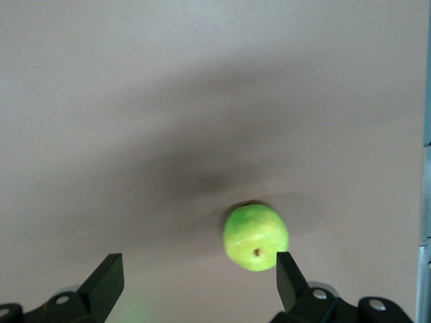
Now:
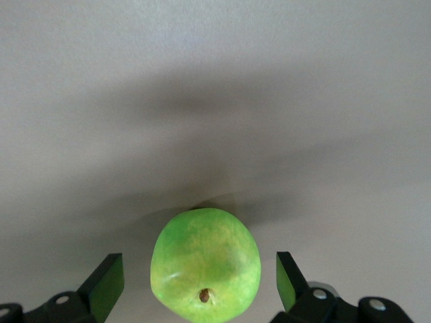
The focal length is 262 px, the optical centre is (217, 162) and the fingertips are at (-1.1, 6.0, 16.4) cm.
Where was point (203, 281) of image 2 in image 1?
[257, 243]
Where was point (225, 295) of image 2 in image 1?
[269, 251]
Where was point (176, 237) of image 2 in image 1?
[239, 220]
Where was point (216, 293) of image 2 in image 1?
[264, 251]
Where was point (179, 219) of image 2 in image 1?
[238, 211]
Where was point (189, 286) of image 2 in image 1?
[249, 246]
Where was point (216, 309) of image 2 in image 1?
[263, 260]
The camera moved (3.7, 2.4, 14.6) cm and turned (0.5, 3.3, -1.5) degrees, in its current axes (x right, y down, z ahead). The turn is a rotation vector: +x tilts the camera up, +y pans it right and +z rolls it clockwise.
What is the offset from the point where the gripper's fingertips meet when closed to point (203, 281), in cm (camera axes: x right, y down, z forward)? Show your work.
Match in image 1: (257, 243)
Lens distortion: small
Without the rotation = (257, 243) rotated by (-0.5, -3.3, 1.5) degrees = (240, 246)
Parallax in x = 240 - 203 = 37 px
Pixels from centre = 240 - 217 = 23 px
Depth = (focal length * move right - pixels from centre * move ahead) / parallax = (262 * 3.7 - 23 * 14.6) / 37 = (969.4 - 335.8) / 37 = 633.6 / 37 = 17.1 cm
Right of the camera = (x - centre x) * depth / focal length = (203 - 217) * 17.1 / 262 = -0.9 cm
Down from the camera = (y - centre y) * depth / focal length = (281 - 162) * 17.1 / 262 = 7.8 cm
From the fingertips = (right, down, depth) - fingertips = (-0.9, 7.8, 17.1) - (-1.1, 6.0, 16.4) = (0.2, 1.8, 0.7) cm
If I closed now, would that point be between the fingertips? no
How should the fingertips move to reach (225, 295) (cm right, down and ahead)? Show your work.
Match in image 1: (269, 251)
Lens distortion: small
Without the rotation = (269, 251) rotated by (-0.5, -3.3, 1.5) degrees = (251, 254)
Parallax in y = 254 - 295 = -41 px
Pixels from centre = 254 - 162 = 92 px
Depth = (focal length * move down - pixels from centre * move ahead) / parallax = (262 * 2.4 - 92 * 14.6) / (-41) = (628.8 - 1343.2) / (-41) = -714.4 / (-41) = 17.4 cm
Right of the camera = (x - centre x) * depth / focal length = (225 - 217) * 17.4 / 262 = 0.5 cm
Down from the camera = (y - centre y) * depth / focal length = (295 - 162) * 17.4 / 262 = 8.8 cm
From the fingertips = (right, down, depth) - fingertips = (0.5, 8.8, 17.4) - (-1.1, 6.0, 16.4) = (1.6, 2.8, 1.0) cm
If I closed now, would that point be between the fingertips? no
